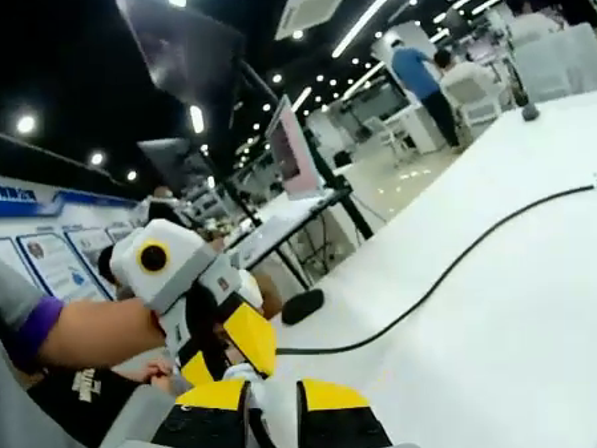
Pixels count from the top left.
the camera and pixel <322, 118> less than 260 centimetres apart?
nope
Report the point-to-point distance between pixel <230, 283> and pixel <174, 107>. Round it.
about 382 centimetres
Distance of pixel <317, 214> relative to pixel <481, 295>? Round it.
about 39 centimetres
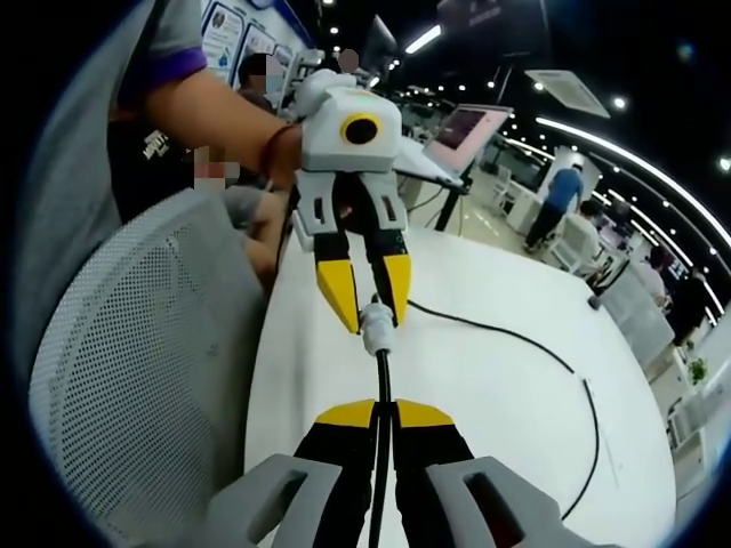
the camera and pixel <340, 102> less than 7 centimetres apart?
nope
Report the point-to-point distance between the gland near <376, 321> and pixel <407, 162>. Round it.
about 53 centimetres
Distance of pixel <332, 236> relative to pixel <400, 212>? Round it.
about 7 centimetres
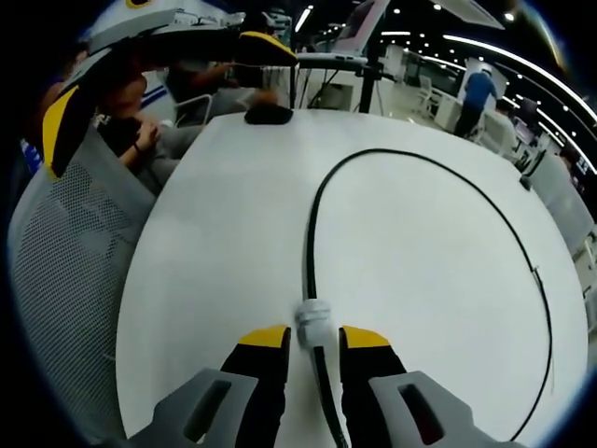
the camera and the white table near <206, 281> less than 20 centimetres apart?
yep
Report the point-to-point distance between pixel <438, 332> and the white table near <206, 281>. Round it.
about 21 centimetres
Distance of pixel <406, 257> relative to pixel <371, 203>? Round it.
about 8 centimetres
